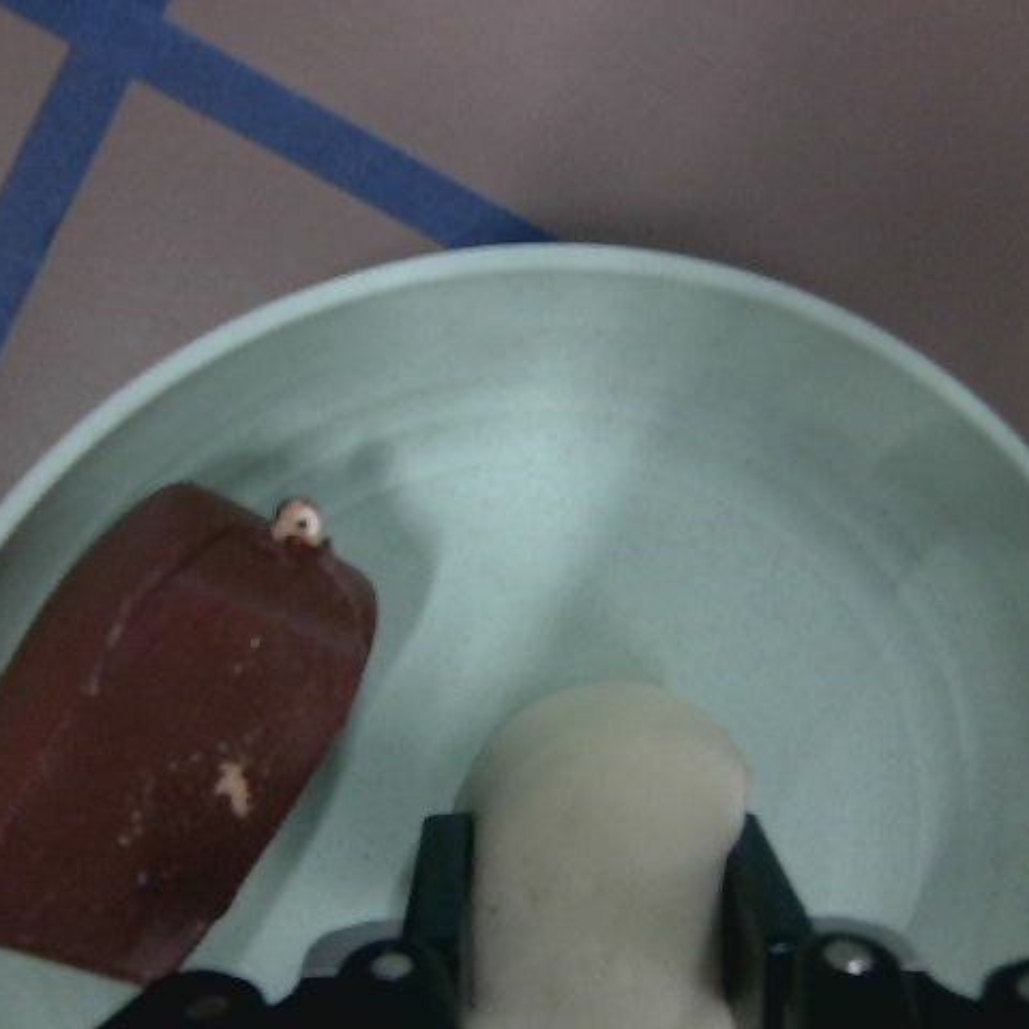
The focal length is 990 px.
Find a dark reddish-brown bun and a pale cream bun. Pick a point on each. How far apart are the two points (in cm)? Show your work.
Dark reddish-brown bun: at (144, 774), depth ≈ 11.8 cm
Pale cream bun: at (612, 824), depth ≈ 13.6 cm
Offset in the image plane ≈ 5.8 cm
Depth offset = 13.6 - 11.8 = 1.8 cm
Distance = sqrt(offset in the image plane^2 + depth offset^2) = sqrt(5.8^2 + 1.8^2) = 6.1 cm
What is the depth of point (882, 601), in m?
0.168
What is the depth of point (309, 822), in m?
0.163
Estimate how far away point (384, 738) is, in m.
0.163
